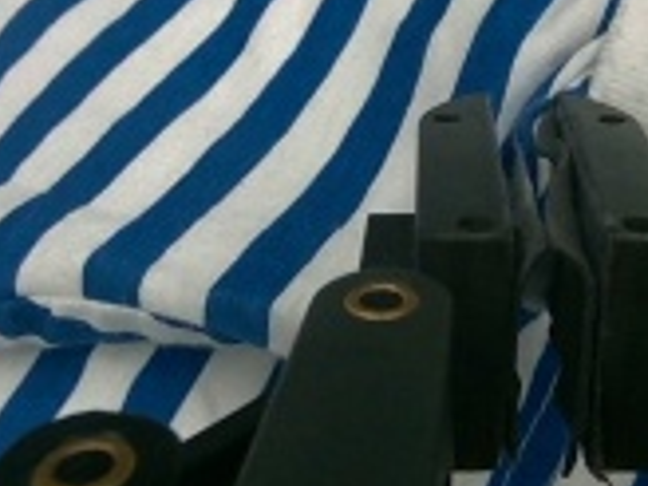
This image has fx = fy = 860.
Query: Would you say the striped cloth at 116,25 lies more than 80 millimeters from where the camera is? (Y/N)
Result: Y
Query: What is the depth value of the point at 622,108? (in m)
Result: 0.100 meters
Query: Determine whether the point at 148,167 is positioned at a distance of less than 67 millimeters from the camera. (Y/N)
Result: N
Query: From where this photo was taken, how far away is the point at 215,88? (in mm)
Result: 150 millimeters
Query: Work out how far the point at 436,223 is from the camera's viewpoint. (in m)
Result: 0.081 meters
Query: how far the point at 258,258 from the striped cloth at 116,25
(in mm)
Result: 67 millimeters
